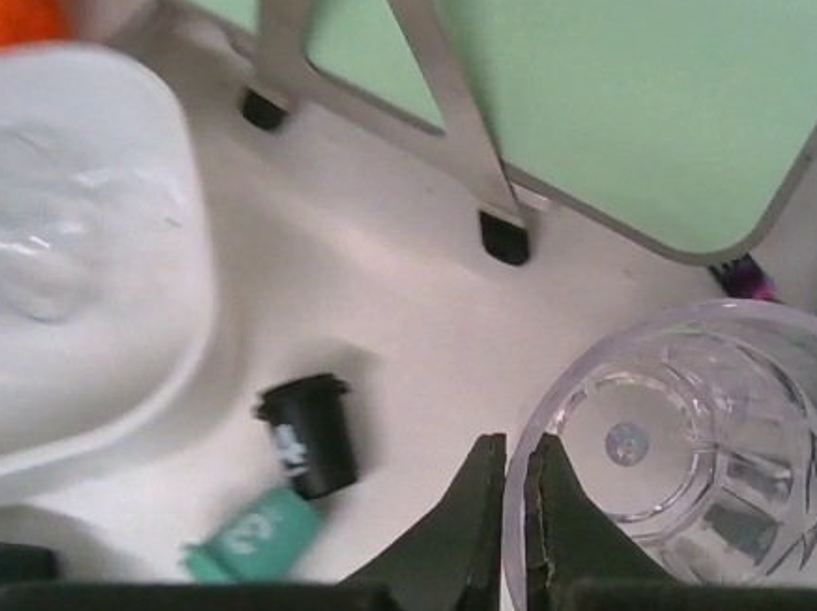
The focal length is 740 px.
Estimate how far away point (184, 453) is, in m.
0.284
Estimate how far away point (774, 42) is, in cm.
21.8
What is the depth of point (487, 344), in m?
0.308
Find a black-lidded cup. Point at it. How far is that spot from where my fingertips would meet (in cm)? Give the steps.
Where the fingertips would meet: pixel (489, 458), depth ~ 14.9 cm
Black-lidded cup: pixel (301, 412), depth ~ 26.4 cm
Forward = object depth - fingertip depth = 26.4 - 14.9 = 11.5 cm
Right of the fingertips ~ -7.2 cm
Down from the fingertips ~ -0.3 cm
Straight-line distance = sqrt(forward**2 + right**2 + down**2) = sqrt(11.5**2 + (-7.2)**2 + (-0.3)**2) = 13.6 cm
